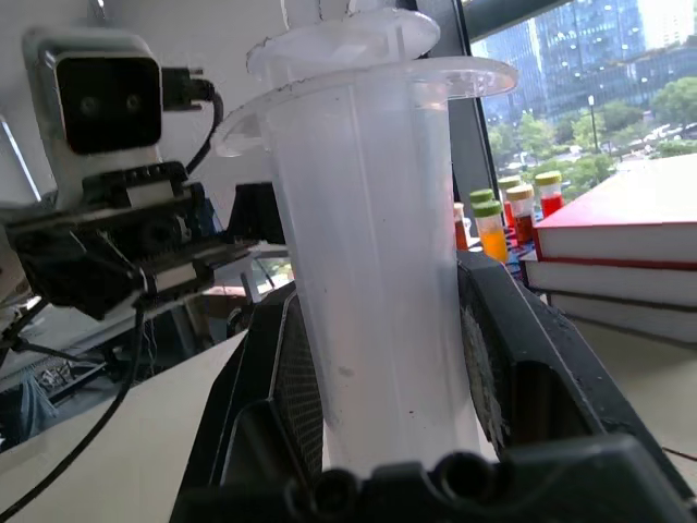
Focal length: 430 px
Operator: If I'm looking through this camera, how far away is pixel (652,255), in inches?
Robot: 12.6 in.
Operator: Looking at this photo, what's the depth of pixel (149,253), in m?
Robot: 0.181 m.
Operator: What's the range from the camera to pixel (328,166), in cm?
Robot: 7.2 cm.
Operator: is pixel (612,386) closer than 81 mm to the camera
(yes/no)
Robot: Yes.
